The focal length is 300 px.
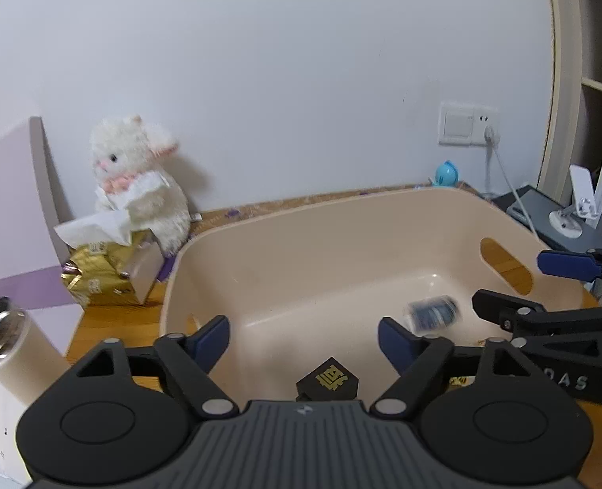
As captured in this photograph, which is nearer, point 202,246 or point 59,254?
point 202,246

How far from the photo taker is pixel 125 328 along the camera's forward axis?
298 millimetres

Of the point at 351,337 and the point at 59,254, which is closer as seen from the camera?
the point at 351,337

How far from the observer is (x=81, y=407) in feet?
0.154

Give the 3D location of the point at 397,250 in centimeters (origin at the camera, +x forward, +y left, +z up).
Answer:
(30.3, -10.2, -0.6)

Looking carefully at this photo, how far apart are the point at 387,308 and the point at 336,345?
6.9 cm

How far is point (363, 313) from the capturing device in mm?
290

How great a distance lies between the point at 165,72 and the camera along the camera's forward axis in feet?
1.221

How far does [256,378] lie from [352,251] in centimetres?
15.3

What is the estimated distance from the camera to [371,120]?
18.80 inches

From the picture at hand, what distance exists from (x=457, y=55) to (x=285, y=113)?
351 millimetres

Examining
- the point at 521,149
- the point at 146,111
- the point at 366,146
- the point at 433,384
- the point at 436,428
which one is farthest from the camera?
the point at 521,149

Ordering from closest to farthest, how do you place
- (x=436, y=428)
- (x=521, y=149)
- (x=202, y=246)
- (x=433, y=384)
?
(x=436, y=428), (x=433, y=384), (x=202, y=246), (x=521, y=149)

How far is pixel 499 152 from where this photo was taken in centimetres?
54.4

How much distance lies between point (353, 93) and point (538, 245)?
1.242 feet

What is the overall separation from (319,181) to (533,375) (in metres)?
0.496

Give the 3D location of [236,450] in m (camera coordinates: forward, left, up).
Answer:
(0.045, 0.012, -0.039)

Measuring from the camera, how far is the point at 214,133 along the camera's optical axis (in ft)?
1.473

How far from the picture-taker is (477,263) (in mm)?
268

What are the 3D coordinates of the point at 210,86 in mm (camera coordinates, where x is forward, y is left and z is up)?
(403, 143, 249)

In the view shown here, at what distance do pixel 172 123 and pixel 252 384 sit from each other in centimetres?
41.0

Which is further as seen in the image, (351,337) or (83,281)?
(83,281)

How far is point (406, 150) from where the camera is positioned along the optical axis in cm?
51.8
